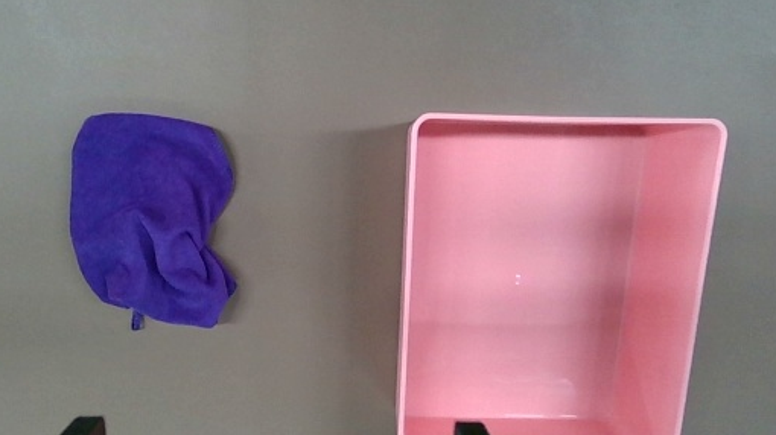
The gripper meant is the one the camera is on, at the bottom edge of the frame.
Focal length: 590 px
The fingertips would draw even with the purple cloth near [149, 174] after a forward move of 39.1 cm.
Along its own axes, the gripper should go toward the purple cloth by 14.7 cm left and 5.6 cm up.
